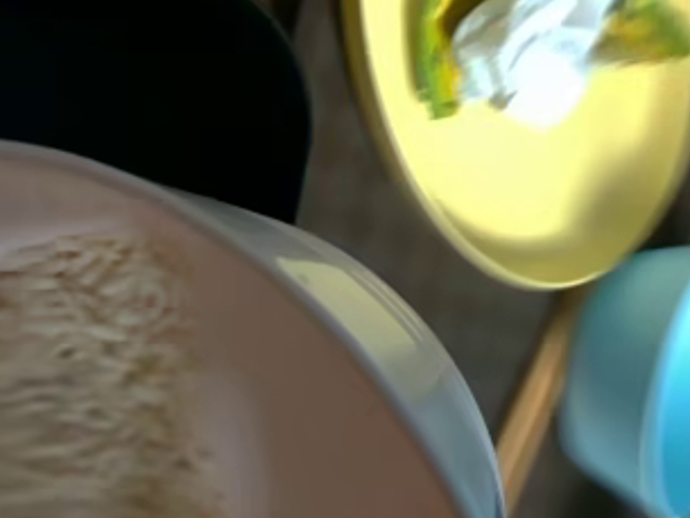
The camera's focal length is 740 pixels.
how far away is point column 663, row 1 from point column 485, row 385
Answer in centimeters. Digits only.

17.4

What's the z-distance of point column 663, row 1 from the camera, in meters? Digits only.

0.291

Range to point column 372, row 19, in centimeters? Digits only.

20.5

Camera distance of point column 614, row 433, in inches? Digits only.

10.2

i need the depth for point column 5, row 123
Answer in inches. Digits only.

6.7

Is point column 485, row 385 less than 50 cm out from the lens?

Yes.

